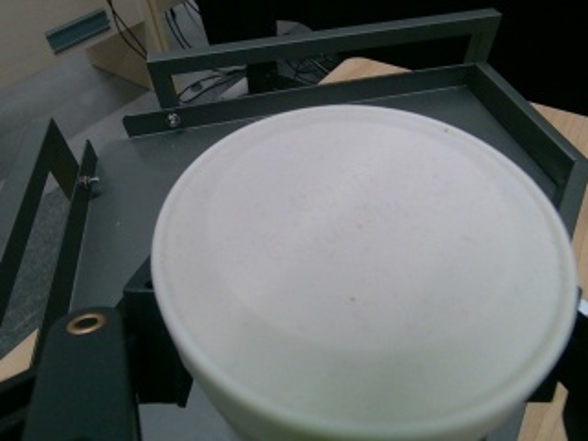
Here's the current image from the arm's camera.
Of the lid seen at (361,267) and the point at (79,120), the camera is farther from the point at (79,120).
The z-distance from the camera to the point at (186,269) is 7.0 cm.
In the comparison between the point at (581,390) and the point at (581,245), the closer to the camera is the point at (581,390).
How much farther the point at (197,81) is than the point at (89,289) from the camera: 161.0 cm.
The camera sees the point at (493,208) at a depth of 7.9 cm.
